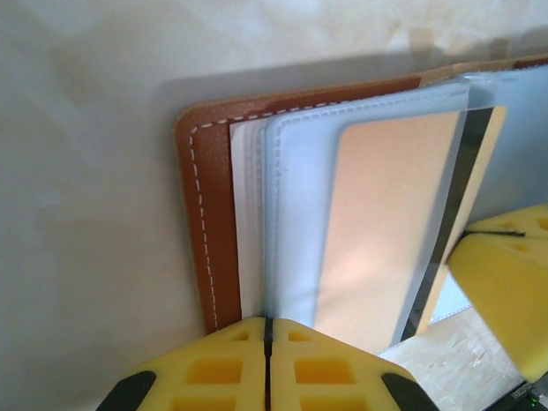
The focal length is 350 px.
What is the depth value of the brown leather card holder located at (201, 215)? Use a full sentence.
The brown leather card holder located at (201, 215) sits 0.069 metres from the camera.
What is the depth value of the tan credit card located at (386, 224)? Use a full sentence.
The tan credit card located at (386, 224) sits 0.096 metres from the camera.
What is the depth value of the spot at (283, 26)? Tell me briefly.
The spot at (283, 26) sits 0.065 metres from the camera.
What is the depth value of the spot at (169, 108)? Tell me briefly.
The spot at (169, 108) sits 0.060 metres from the camera.
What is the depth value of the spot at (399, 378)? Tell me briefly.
The spot at (399, 378) sits 0.062 metres from the camera.
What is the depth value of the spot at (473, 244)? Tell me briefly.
The spot at (473, 244) sits 0.109 metres from the camera.
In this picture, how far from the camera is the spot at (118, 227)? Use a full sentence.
The picture puts the spot at (118, 227) at a depth of 0.064 metres.
